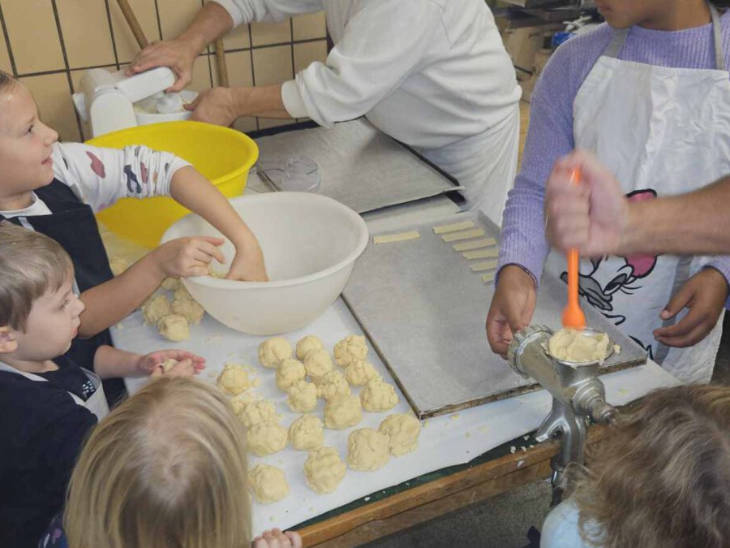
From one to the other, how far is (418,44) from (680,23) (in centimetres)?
59

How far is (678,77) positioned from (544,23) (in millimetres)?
1675

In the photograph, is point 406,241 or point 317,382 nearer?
point 317,382

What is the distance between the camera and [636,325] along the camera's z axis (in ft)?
4.45

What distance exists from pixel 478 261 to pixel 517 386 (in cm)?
38

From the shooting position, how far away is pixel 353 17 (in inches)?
61.9

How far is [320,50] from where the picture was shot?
216cm

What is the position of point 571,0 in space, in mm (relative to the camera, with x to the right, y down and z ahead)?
(835, -1107, 2609)

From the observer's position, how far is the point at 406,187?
1.59 metres

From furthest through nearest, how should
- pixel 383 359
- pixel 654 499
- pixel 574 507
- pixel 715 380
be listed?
pixel 715 380
pixel 383 359
pixel 574 507
pixel 654 499

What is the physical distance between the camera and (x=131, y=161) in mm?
1241

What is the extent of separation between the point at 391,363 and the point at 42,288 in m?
0.55

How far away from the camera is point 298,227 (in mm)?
1268

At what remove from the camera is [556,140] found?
133cm

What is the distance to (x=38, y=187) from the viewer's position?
1.07 meters

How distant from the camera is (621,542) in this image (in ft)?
2.41

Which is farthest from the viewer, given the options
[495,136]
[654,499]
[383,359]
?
[495,136]

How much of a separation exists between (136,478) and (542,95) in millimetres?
1071

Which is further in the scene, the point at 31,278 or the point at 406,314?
the point at 406,314

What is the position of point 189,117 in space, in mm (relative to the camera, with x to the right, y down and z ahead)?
(-453, -403, 1641)

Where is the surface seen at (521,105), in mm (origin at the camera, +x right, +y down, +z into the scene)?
(692, -748, 2855)

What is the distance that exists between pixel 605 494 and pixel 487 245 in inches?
27.5

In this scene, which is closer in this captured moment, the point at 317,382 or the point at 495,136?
the point at 317,382
